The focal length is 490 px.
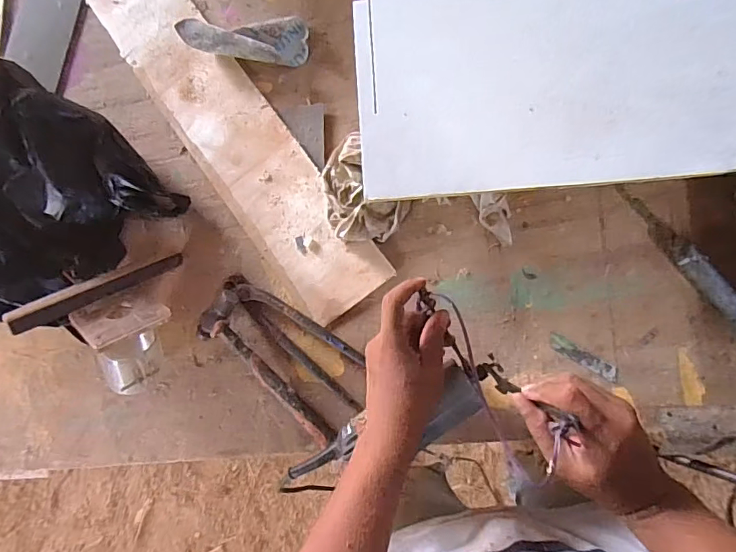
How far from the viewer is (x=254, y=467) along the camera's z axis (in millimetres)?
1399

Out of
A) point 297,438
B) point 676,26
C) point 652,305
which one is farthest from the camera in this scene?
point 297,438

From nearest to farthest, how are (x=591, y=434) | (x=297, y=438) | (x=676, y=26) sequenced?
(x=591, y=434), (x=676, y=26), (x=297, y=438)

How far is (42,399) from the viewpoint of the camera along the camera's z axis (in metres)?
0.661

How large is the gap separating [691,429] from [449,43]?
49.1 centimetres

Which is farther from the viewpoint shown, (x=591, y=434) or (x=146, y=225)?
(x=146, y=225)

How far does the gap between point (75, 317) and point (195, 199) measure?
20.3 centimetres

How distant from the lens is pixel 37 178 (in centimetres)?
58.9

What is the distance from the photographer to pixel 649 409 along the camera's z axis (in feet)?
1.839

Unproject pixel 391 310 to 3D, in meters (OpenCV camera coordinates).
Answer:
(0.022, 0.032, 0.474)

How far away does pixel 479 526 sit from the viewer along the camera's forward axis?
0.561 m

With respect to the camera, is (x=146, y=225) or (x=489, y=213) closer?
(x=489, y=213)

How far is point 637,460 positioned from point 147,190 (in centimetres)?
61.1

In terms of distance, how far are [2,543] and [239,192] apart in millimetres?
1586

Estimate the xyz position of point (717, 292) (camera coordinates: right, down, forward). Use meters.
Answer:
(0.370, 0.016, 0.535)

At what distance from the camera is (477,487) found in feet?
4.290

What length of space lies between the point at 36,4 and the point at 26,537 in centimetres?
154.6

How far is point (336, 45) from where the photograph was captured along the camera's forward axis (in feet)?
1.984

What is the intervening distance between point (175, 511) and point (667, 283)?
56.23 inches

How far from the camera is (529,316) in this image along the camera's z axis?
1.902ft

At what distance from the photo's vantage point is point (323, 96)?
2.014ft

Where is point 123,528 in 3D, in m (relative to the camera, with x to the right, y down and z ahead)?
(-0.735, 0.755, 1.458)

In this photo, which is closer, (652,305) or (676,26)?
(676,26)
